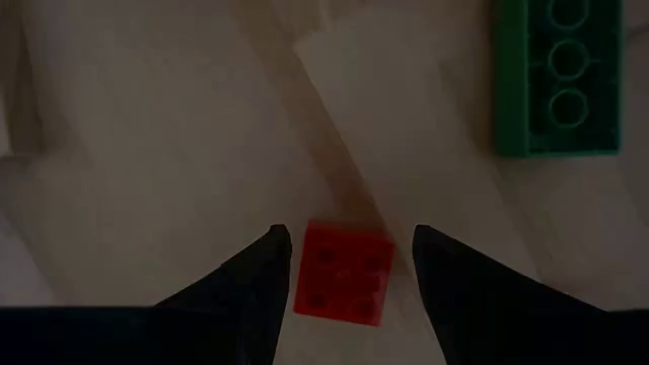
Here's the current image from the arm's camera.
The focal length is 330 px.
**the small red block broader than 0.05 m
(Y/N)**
N

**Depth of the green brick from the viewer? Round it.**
In camera coordinates, the green brick has a depth of 0.11 m.

